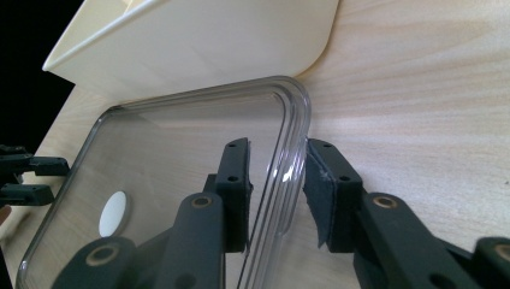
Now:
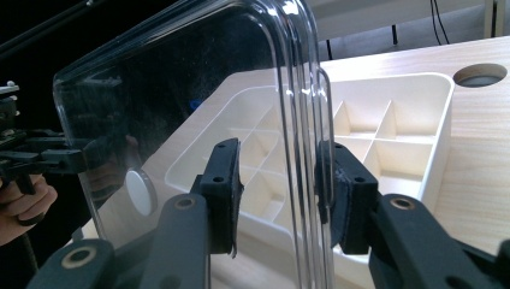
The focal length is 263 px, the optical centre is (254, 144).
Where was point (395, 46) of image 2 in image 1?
out of view
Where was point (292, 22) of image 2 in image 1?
moved
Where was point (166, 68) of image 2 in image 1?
out of view
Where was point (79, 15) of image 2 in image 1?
out of view
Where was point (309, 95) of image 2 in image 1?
moved
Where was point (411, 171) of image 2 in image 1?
out of view
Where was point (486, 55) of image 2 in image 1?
out of view
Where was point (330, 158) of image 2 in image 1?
on the gripper
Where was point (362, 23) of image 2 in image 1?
out of view
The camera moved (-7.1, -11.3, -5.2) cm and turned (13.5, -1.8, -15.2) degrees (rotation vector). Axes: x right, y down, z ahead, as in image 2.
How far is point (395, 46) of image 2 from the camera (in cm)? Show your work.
Match in image 1: out of view, so can't triangulate
Estimated depth ≈ 163.3 cm
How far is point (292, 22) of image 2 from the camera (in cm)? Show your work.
Match in image 1: it moved, so can't triangulate
Estimated depth ≈ 7.9 cm
